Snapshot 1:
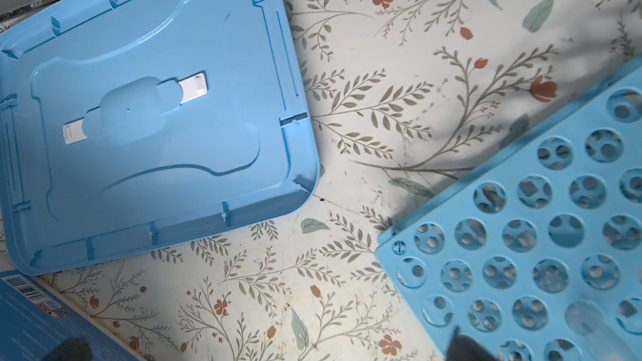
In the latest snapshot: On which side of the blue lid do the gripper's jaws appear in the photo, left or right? right
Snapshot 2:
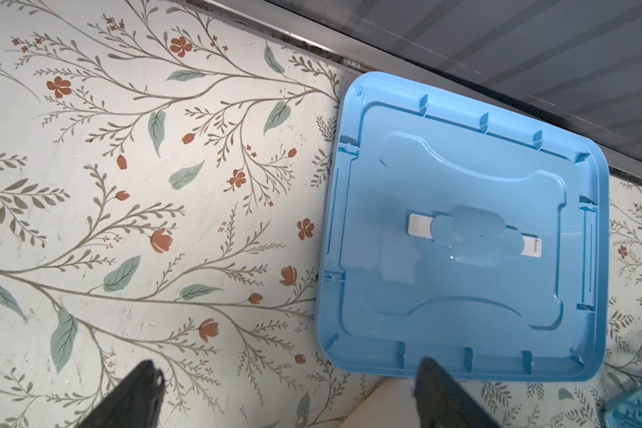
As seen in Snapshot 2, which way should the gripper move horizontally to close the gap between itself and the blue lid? right
